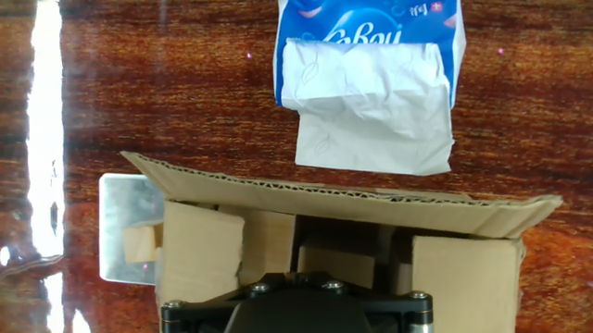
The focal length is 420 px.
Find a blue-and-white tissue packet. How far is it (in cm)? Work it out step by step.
Position in the image: (369, 52)
Edges: (275, 87), (454, 87)
Size in the image = 454 − 275 = 179 px
True size ≈ 14.0 cm
Distance = focal length × true size / size in the image = 420 × 14.0 / 179 = 32.8 cm
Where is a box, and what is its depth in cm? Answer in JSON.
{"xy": [464, 268], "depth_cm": 22.8}
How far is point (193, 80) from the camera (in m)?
0.403
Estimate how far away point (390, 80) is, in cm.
32.2
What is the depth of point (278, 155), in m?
0.395
